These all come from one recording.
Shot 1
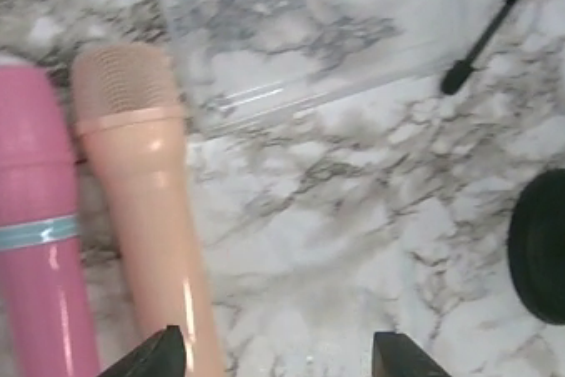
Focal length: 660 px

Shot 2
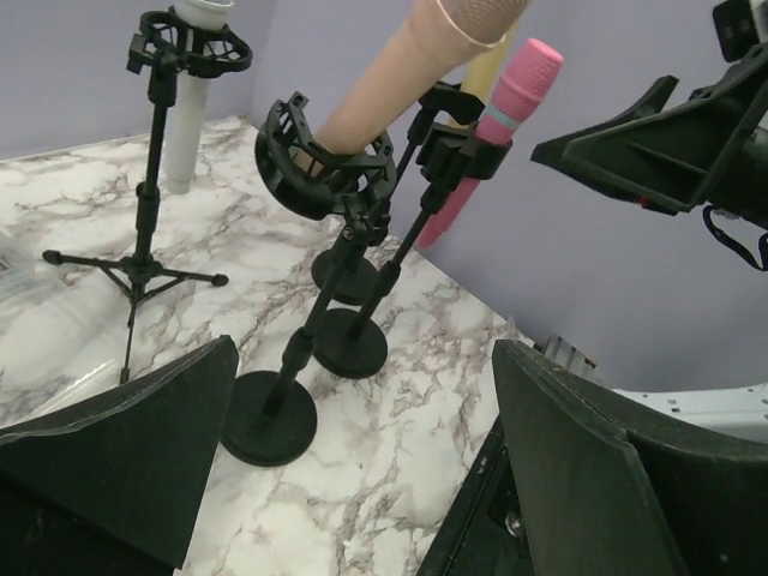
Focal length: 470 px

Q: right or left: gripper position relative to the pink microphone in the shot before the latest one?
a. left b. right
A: b. right
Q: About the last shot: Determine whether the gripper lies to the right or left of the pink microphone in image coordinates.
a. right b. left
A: b. left
